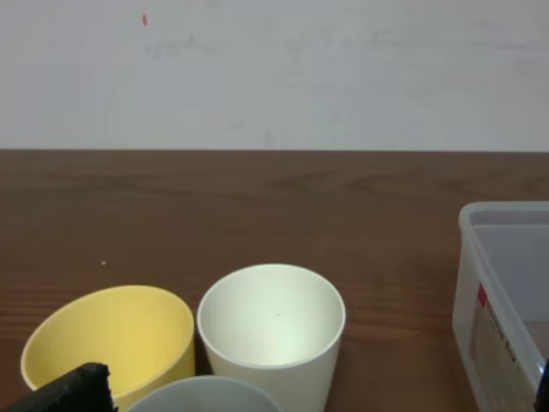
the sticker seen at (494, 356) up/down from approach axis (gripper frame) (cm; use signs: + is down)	9.6
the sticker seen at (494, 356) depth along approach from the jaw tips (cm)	11.4
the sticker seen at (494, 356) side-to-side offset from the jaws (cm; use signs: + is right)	9.7
